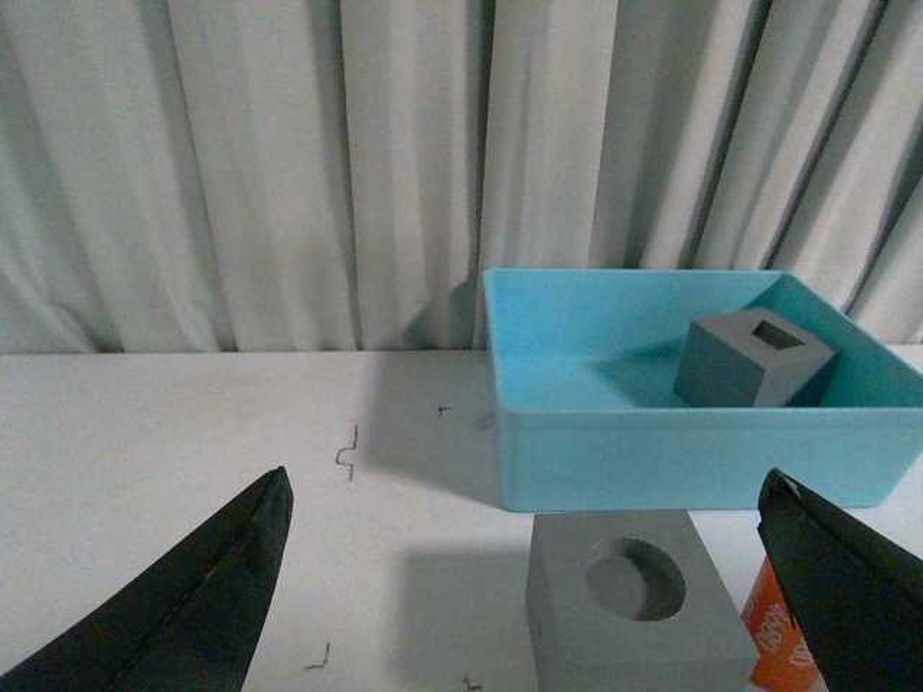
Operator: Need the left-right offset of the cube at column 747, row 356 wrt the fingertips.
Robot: 230 mm to the right
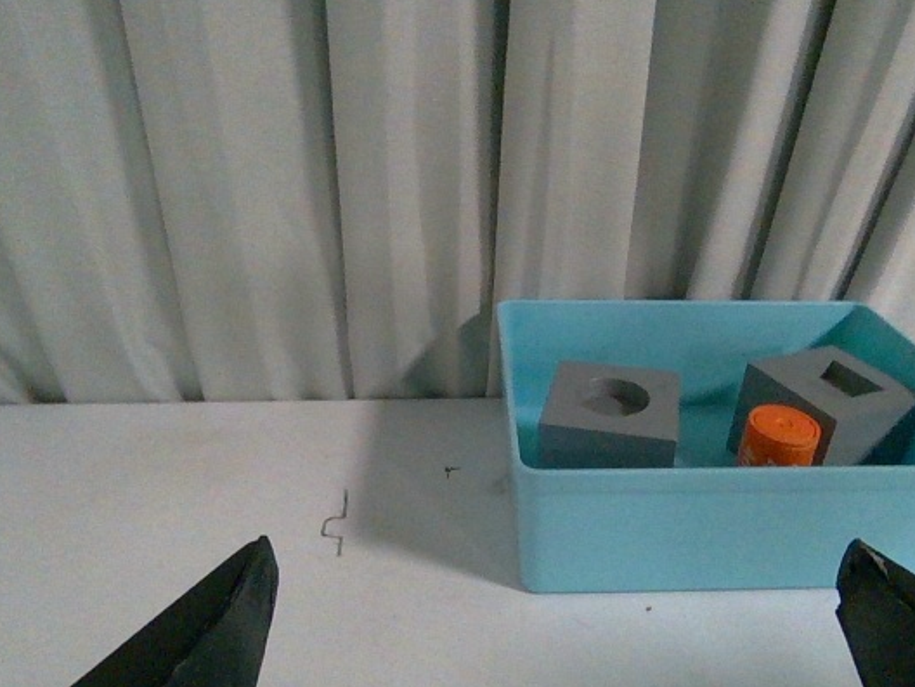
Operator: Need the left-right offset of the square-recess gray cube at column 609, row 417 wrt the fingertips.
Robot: 74 mm to the right
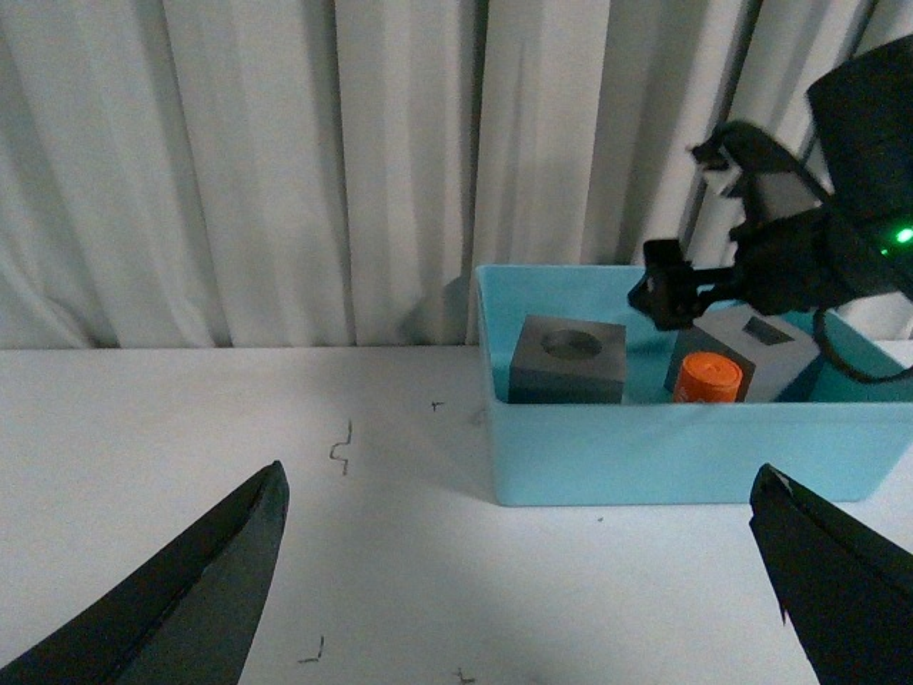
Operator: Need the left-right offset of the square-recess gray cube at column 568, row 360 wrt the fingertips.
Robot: 82 mm to the right
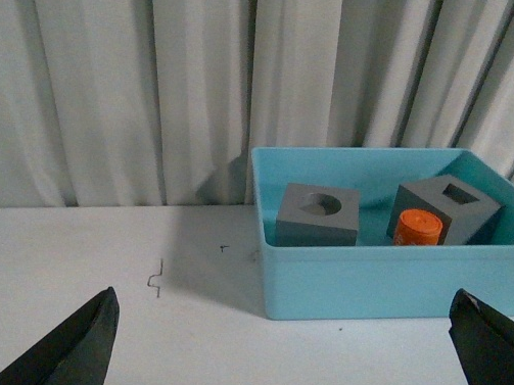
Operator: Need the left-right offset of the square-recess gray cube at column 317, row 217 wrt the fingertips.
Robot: 76 mm to the right
